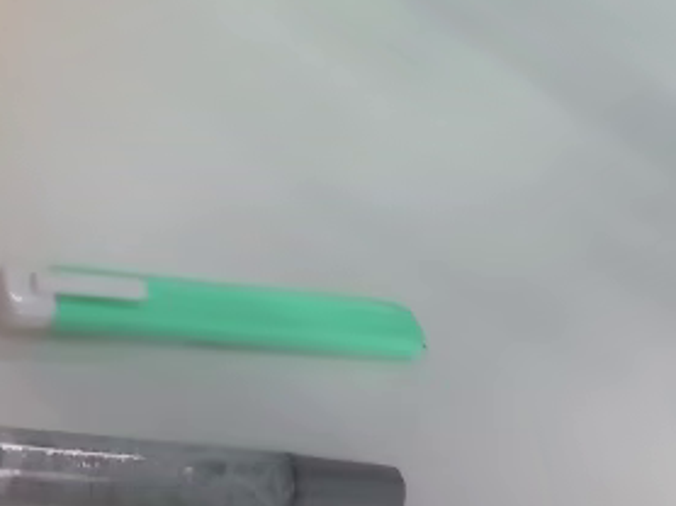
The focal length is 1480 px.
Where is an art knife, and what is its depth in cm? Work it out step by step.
Location: (217, 317)
Edges: (202, 346), (207, 283)
Span in pixels = √((207 - 202)² + (346 - 283)²) = 63 px
Physical span ≈ 1.6 cm
Depth = focal length × physical span / span in pixels = 1480 × 1.6 / 63 = 37.6 cm
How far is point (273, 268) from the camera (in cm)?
40.5
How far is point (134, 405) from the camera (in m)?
0.355
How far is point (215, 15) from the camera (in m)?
0.462
